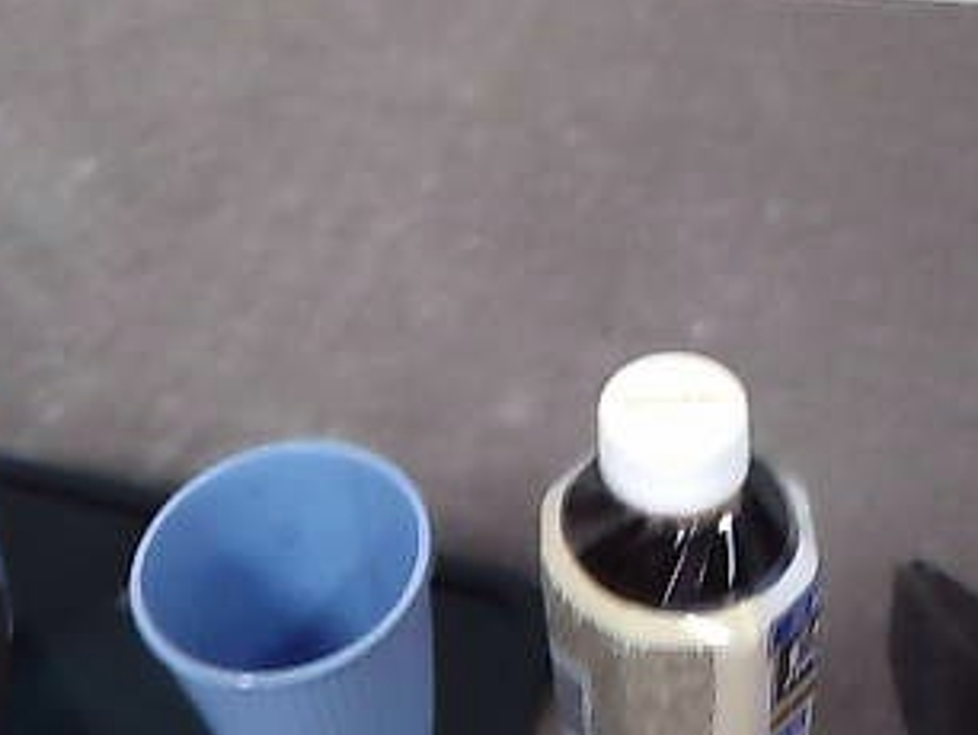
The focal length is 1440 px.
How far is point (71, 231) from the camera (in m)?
0.687
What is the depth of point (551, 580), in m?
0.315
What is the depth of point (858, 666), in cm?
47.3
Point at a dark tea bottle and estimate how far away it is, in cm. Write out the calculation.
Location: (685, 675)
Edge pixels: (554, 683), (818, 659)
Span in pixels = sqrt((818 - 554)**2 + (683 - 659)**2) = 265 px
Actual span ~ 6.0 cm
Depth = focal length * actual span / span in pixels = 1440 * 6.0 / 265 = 32.6 cm
